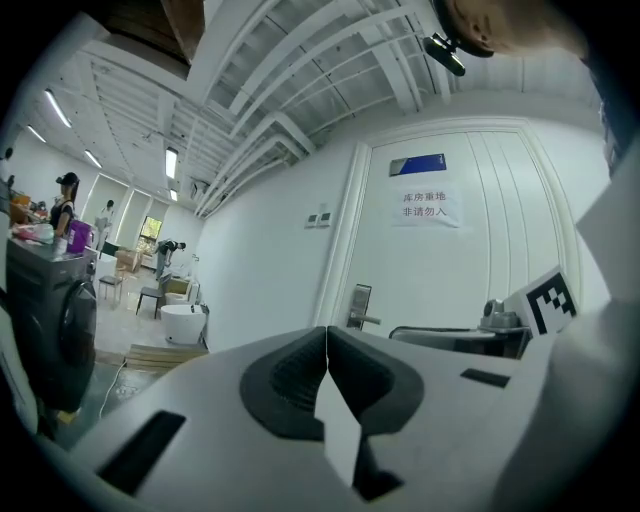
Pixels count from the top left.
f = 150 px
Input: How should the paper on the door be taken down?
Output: Peel it gently to avoid tearing
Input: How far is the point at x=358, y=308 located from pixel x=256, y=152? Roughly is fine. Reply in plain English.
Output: distance from the point at x=358, y=308 to pixel x=256, y=152 is roughly 1.70 m
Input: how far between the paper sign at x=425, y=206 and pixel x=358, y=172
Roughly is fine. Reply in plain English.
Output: A straight line from the paper sign at x=425, y=206 to pixel x=358, y=172 would be 0.45 m long.
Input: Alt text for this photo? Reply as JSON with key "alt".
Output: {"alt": "Fisheye view past a closed gripper toward a closed white door with signs, with people and chairs in a bright room to the left"}
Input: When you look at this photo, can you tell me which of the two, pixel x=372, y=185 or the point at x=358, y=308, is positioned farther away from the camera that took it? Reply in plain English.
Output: As for pixel x=372, y=185 and the point at x=358, y=308, the farther away is pixel x=372, y=185.
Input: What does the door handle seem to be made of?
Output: Metal
